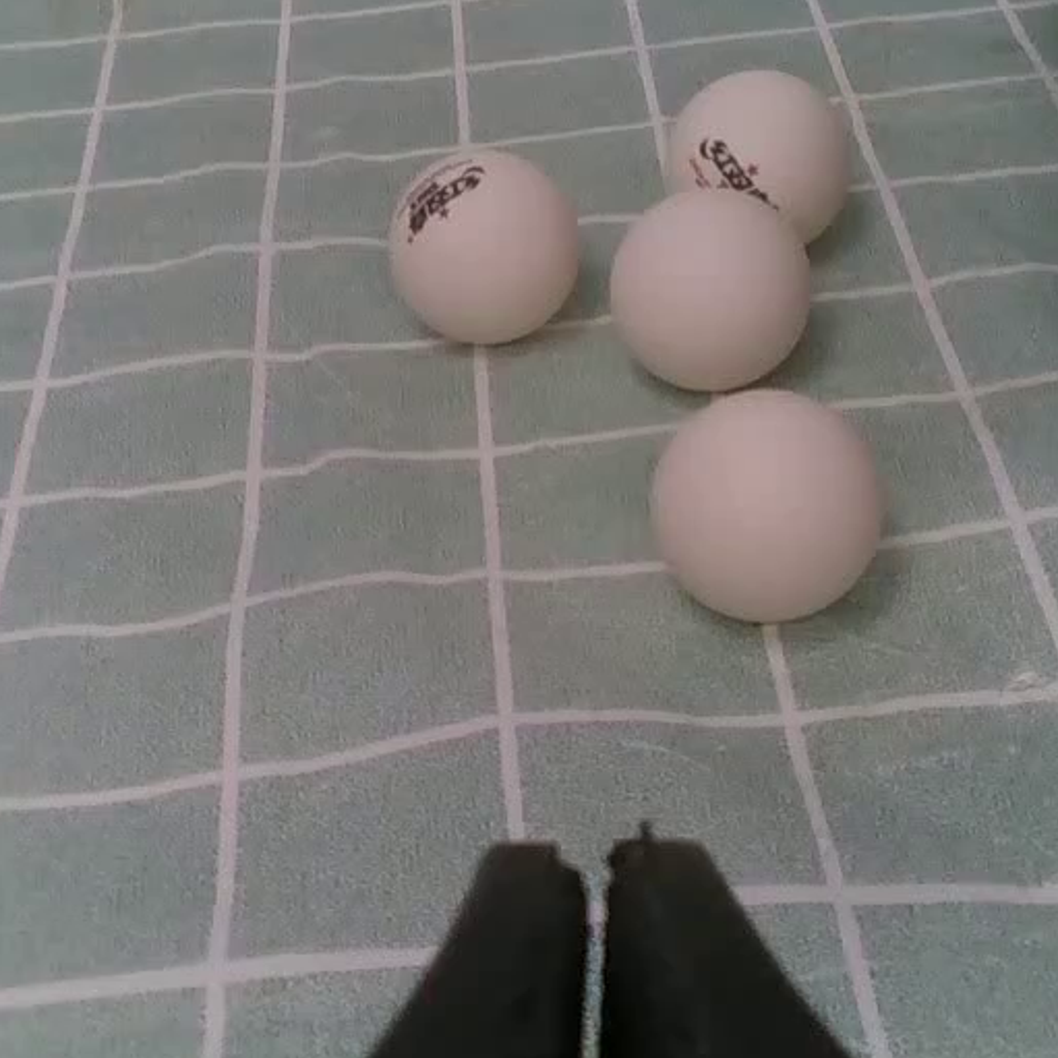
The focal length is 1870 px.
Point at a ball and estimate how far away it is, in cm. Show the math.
Position in the image: (769, 493)
Opposite edges: (729, 395), (803, 615)
Apparent size = sqrt((803 - 729)^2 + (615 - 395)^2) = 232 px
Real size: about 4.0 cm
Distance = focal length * real size / apparent size = 1870 * 4.0 / 232 = 32.2 cm
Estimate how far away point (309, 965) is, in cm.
28.1
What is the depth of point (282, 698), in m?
0.322
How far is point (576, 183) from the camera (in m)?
0.439
